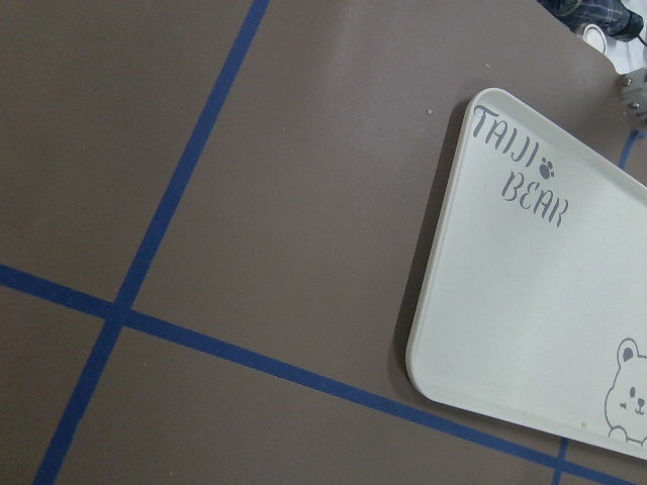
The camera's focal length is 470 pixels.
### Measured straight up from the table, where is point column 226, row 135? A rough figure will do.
0 centimeters

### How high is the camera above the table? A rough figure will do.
30 centimeters

